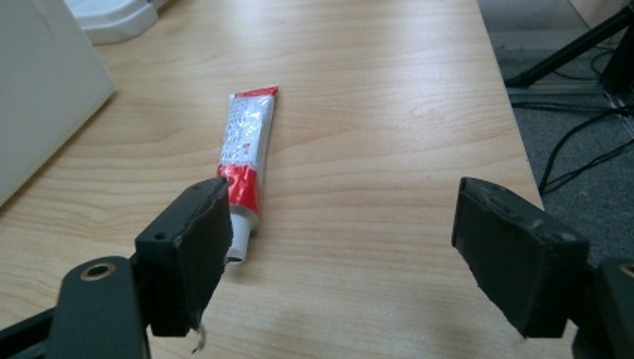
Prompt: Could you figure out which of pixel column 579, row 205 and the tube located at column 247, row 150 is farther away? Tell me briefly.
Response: Farther: pixel column 579, row 205

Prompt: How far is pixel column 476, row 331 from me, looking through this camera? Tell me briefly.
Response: Maybe 10.7 centimetres.

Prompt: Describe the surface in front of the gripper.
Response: It is a light wood-grain tabletop.

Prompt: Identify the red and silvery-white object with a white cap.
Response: It is a squeeze tube with a white cap.

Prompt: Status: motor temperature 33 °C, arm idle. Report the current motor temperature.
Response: 33 °C

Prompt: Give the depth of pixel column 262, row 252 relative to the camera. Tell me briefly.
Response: Approximately 13.9 centimetres.

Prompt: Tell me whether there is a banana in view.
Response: No, there isn't.

